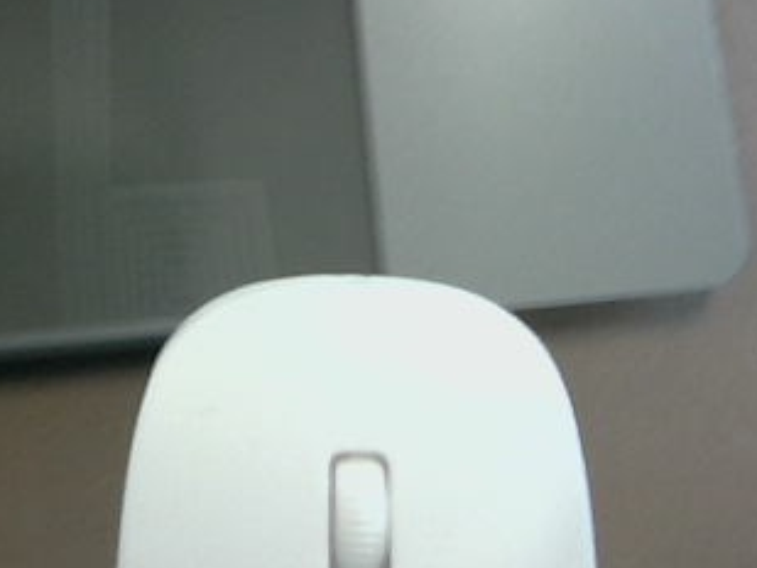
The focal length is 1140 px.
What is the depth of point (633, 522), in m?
0.242
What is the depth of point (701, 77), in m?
0.262
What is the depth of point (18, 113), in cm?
23.5
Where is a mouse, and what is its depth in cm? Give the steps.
Location: (356, 527)
Edges: (123, 500), (589, 500)
Apparent size = 589 - 123 = 466 px
Actual size ~ 5.2 cm
Distance from the camera = focal length * actual size / apparent size = 1140 * 5.2 / 466 = 12.7 cm
